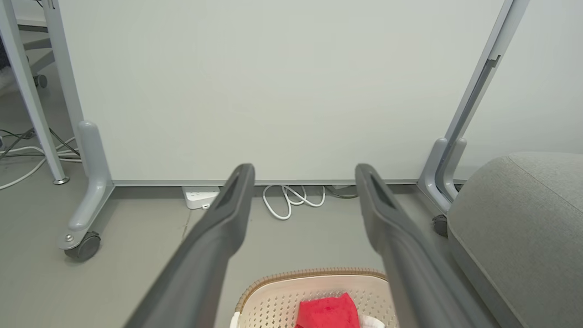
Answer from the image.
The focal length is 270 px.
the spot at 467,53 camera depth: 65 cm
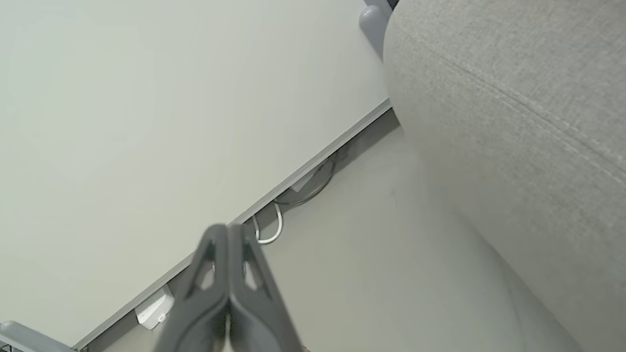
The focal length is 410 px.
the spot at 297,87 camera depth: 72 cm
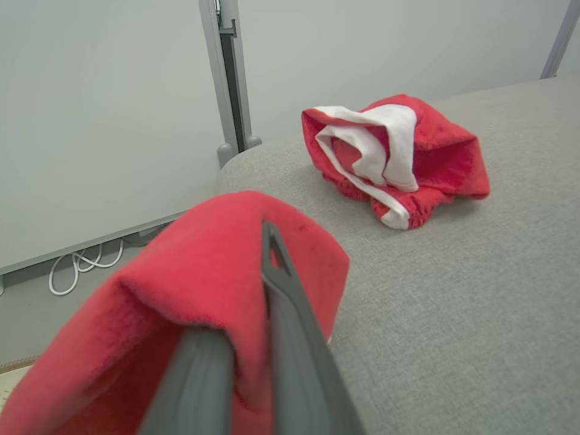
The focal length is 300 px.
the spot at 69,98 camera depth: 52 cm
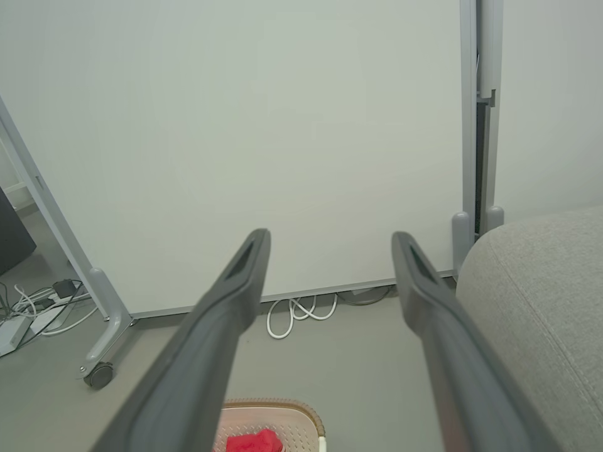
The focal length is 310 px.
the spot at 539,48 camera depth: 51 cm
